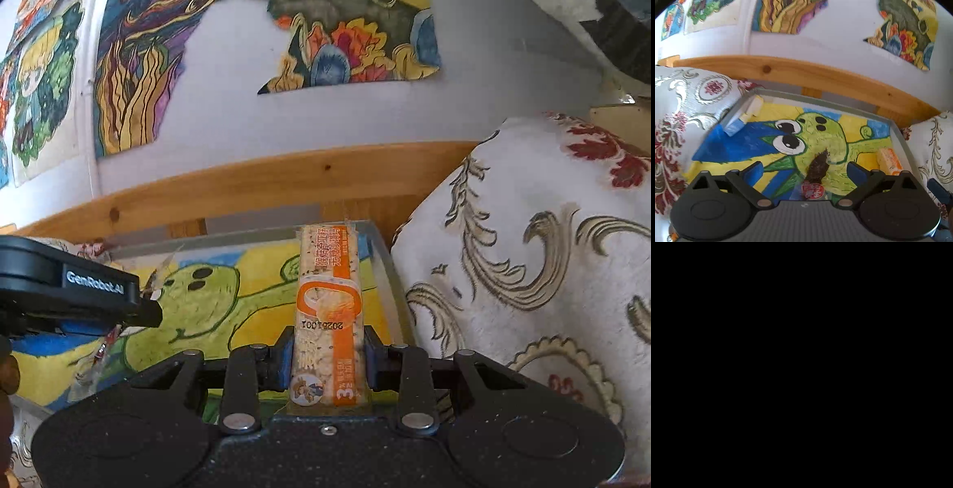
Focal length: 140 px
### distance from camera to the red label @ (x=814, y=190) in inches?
Somewhere near 6.5 inches.

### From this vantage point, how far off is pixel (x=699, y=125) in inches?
That's 6.8 inches.

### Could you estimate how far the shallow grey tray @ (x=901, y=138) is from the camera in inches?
10.2 inches.

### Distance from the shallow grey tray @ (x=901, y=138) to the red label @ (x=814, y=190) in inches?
Around 9.2 inches, point to point.

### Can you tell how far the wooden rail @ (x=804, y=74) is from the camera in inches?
Roughly 10.9 inches.

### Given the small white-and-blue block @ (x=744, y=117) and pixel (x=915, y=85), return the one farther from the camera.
Pixel (x=915, y=85) is further away.

